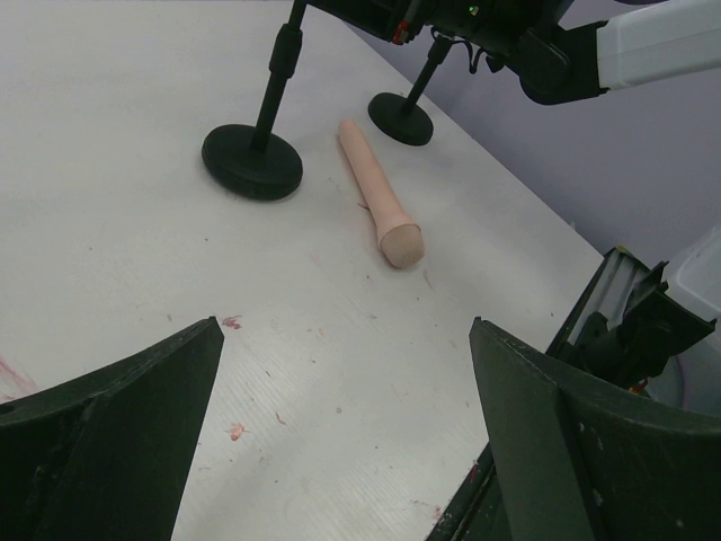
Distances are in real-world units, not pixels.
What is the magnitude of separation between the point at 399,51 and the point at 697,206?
55.6 cm

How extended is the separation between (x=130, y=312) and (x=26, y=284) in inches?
2.93

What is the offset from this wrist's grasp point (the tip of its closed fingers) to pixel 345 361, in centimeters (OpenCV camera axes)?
(-1.0, 5.9, 25.3)

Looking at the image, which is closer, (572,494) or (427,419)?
(572,494)

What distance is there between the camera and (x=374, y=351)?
0.421m

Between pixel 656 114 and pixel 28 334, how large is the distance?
31.01 inches

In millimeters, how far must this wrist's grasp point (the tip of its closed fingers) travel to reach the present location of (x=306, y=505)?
227

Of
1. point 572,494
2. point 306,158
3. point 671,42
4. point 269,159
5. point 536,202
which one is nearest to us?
point 572,494

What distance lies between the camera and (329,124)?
613 mm

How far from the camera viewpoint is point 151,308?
0.356 m

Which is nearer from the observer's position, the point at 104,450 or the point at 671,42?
the point at 104,450

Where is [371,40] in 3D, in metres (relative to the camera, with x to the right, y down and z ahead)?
(0.015, -0.448, 0.833)

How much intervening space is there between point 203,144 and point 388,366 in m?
0.298

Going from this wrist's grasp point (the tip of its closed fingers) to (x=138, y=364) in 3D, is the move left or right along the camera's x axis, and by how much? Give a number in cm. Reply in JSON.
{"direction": "left", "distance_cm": 4.6}

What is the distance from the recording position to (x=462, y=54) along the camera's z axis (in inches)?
29.87

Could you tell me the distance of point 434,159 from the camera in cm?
67.2

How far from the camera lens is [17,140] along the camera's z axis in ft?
1.297

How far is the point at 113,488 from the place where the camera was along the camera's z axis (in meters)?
0.086

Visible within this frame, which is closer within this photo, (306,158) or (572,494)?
(572,494)

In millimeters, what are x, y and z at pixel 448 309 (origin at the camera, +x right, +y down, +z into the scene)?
(96, 38, 496)

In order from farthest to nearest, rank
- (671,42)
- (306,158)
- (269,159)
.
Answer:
(306,158) > (269,159) > (671,42)

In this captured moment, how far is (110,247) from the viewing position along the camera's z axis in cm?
37.2

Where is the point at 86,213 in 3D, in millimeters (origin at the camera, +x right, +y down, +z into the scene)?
(-242, -54, 381)

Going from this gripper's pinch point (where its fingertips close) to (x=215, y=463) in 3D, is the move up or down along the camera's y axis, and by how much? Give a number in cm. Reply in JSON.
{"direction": "down", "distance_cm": 11.4}

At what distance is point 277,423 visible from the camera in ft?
1.130

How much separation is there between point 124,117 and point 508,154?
1.989ft

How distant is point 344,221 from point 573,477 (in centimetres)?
44.7
